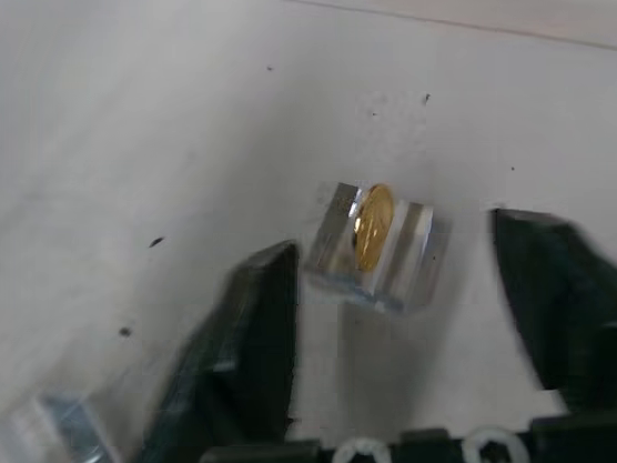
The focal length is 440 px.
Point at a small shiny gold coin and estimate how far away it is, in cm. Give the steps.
Location: (372, 227)
Edge pixels: (358, 268), (385, 185)
Size in pixels = sqrt((385 - 358)**2 + (268 - 185)**2) = 87 px
Physical size ~ 2.5 cm
Depth = focal length * physical size / size in pixels = 440 * 2.5 / 87 = 12.6 cm
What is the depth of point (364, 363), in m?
0.113
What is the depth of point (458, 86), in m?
0.161
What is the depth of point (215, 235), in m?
0.136
